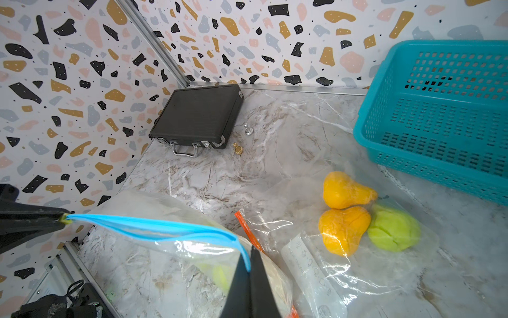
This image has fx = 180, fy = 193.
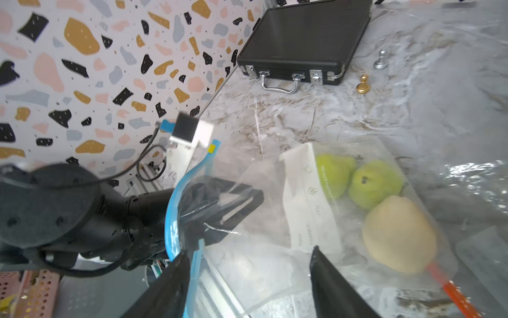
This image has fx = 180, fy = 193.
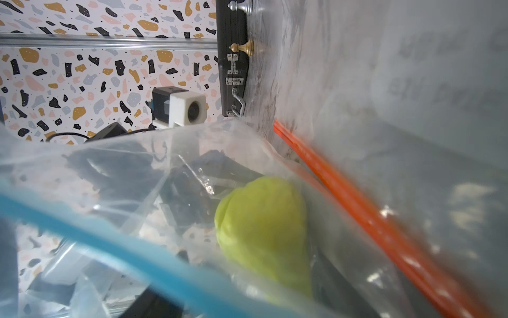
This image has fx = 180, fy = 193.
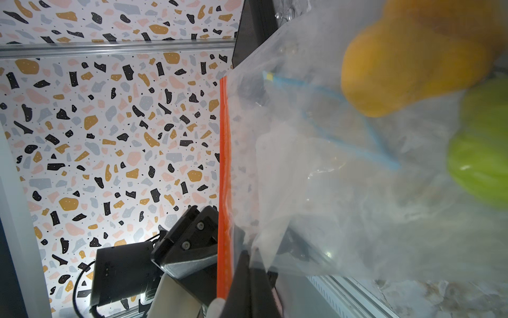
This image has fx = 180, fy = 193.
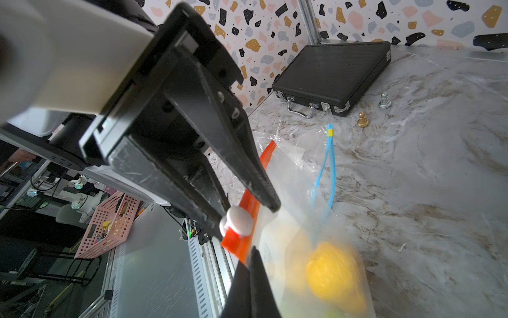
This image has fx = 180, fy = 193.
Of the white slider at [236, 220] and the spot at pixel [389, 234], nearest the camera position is the white slider at [236, 220].
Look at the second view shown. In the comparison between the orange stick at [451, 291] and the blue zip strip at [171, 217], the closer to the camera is the blue zip strip.
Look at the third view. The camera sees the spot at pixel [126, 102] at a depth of 30 in.
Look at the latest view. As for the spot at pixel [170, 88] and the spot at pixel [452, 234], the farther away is the spot at pixel [452, 234].
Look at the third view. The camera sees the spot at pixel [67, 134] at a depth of 28 in.
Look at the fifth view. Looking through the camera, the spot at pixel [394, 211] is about 13 in away.
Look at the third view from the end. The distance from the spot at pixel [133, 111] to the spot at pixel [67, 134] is 10 in.
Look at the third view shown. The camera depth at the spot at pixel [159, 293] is 3 in.
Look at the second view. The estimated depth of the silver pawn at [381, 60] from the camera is 15 in.
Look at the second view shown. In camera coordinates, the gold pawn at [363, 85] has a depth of 15 in.
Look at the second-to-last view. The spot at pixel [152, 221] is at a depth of 32 in.
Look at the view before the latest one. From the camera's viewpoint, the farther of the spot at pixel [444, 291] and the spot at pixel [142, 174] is the spot at pixel [142, 174].
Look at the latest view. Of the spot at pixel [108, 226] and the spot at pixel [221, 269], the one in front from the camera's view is the spot at pixel [221, 269].
